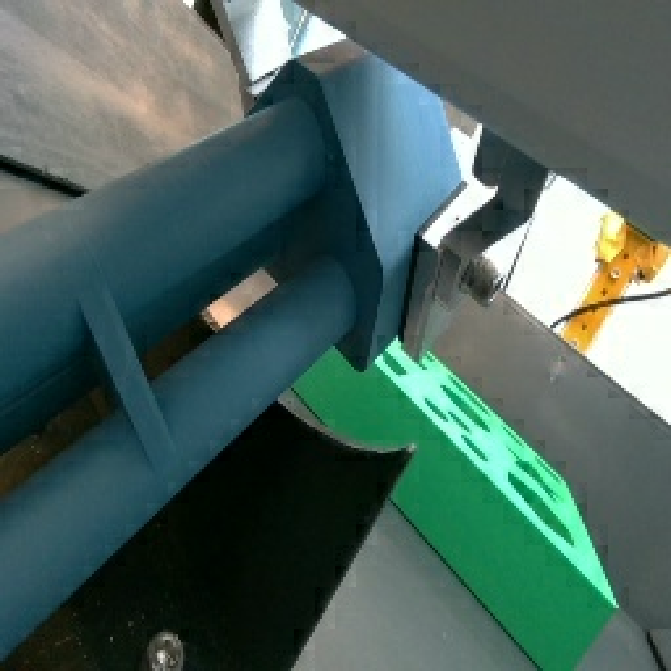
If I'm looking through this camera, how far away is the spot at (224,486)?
0.123 meters
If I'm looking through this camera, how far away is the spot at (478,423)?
0.381 meters
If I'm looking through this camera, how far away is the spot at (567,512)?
0.317 meters
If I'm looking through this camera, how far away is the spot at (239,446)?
0.121 meters
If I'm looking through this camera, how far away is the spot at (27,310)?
0.065 meters
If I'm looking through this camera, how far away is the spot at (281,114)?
0.097 meters
